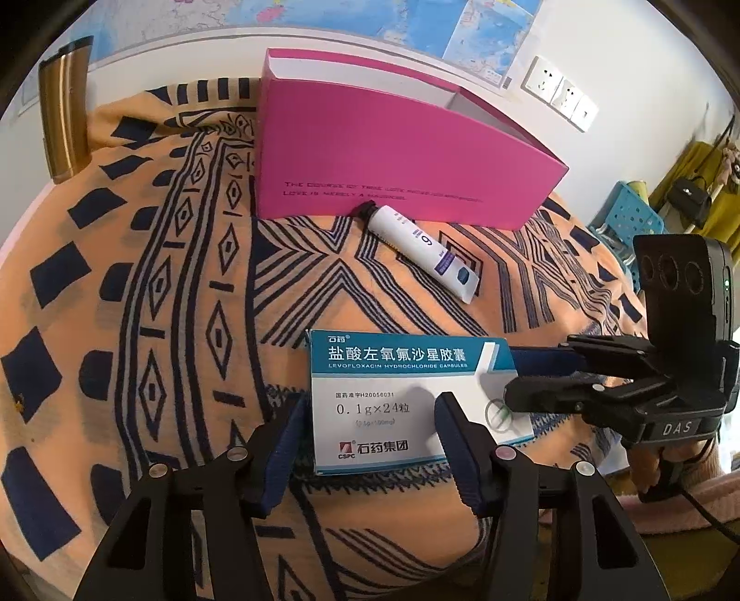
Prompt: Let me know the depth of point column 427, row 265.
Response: 19.5 centimetres or so.

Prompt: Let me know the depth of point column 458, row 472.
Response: 8.3 centimetres or so.

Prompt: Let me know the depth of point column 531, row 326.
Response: 20.7 centimetres or so.

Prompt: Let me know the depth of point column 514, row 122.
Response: 25.8 centimetres or so.

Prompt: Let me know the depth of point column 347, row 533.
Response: 9.7 centimetres or so.

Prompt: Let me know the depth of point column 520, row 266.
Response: 25.4 centimetres or so.

